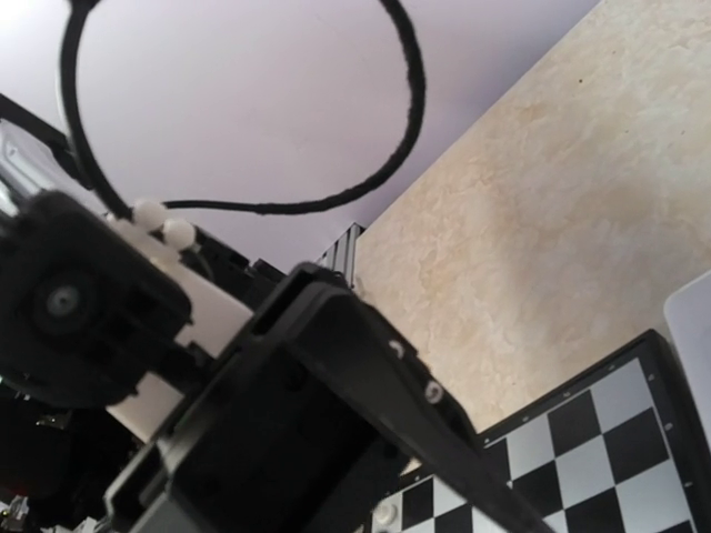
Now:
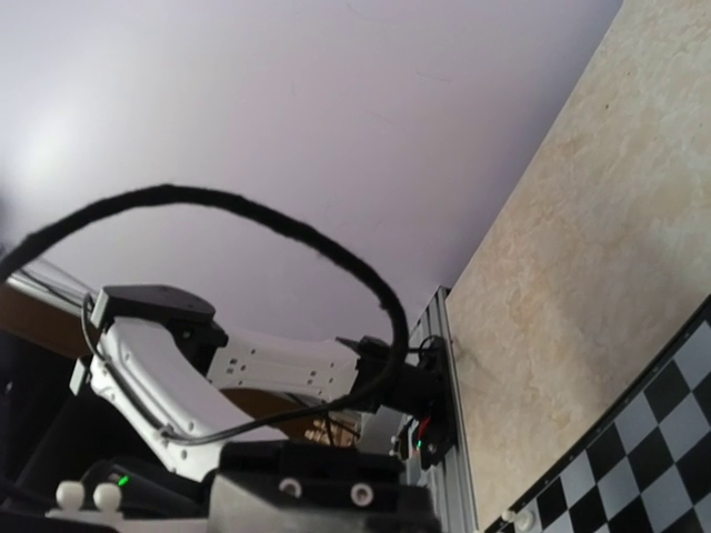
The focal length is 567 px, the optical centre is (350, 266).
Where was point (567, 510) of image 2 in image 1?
[432, 517]
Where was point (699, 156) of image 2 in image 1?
[673, 166]
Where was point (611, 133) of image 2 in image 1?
[578, 111]
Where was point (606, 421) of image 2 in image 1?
[497, 433]
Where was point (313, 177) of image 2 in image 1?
[244, 75]
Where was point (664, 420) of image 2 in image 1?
[563, 456]
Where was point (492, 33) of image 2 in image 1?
out of view
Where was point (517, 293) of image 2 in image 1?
[432, 255]
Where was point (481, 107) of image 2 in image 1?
[444, 44]
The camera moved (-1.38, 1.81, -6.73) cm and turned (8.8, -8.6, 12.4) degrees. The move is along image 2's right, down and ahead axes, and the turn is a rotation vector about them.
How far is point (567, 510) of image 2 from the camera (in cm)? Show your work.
Same point in image 1: (432, 517)
Lens distortion: too large to triangulate
Estimated depth ≈ 37.3 cm
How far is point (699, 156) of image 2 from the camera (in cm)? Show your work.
Same point in image 1: (673, 166)
Lens distortion: too large to triangulate
Estimated depth ≈ 40.4 cm
